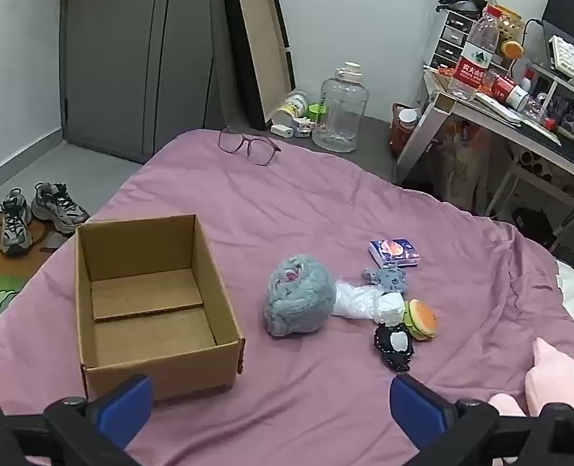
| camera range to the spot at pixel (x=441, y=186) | 120.5 cm |
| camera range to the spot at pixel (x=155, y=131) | 155.3 cm |
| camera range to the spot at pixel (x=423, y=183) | 135.4 cm |
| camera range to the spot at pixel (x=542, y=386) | 44.5 cm |
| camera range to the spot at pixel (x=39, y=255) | 109.8 cm |
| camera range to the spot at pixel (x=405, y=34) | 112.0 cm |
